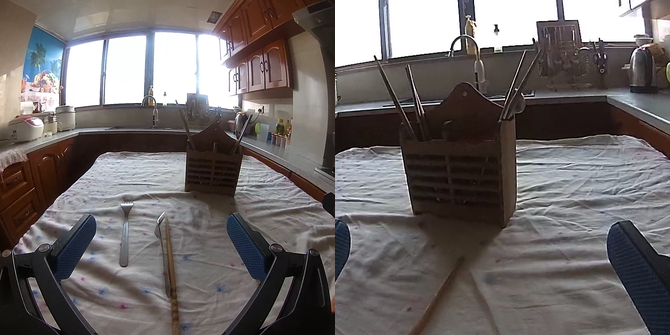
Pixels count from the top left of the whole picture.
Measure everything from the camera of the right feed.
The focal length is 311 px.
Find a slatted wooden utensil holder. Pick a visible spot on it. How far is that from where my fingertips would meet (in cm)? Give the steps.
Where the fingertips would meet: at (479, 216), depth ≈ 12.9 cm
Slatted wooden utensil holder: at (463, 173), depth ≈ 39.5 cm
Ahead = object depth - fingertip depth = 39.5 - 12.9 = 26.6 cm
Right of the fingertips ≈ -1.8 cm
Down from the fingertips ≈ 1.8 cm
Distance = √(ahead² + right² + down²) = √(26.6² + (-1.8)² + 1.8²) = 26.7 cm
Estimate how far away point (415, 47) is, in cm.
225.7
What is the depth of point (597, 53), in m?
1.67
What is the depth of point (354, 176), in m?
0.63
